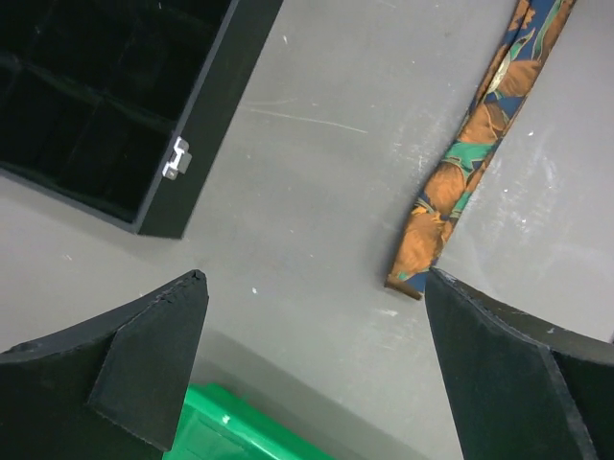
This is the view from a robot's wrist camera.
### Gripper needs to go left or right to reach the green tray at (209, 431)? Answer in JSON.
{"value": "left"}

